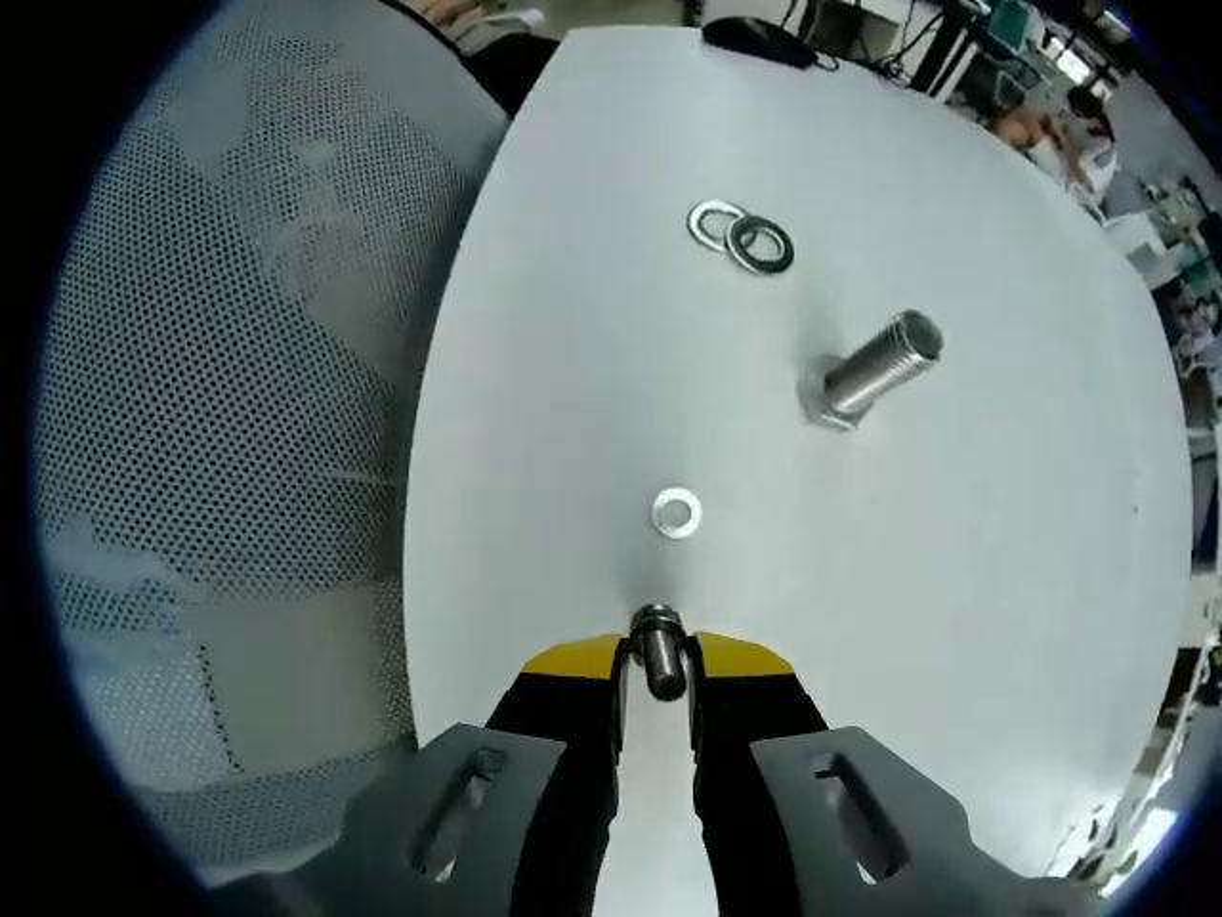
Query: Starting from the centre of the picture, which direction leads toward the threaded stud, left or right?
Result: right
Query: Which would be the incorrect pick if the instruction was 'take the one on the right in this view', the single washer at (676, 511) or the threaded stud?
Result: the single washer
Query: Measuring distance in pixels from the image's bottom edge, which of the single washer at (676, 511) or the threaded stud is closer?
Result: the single washer
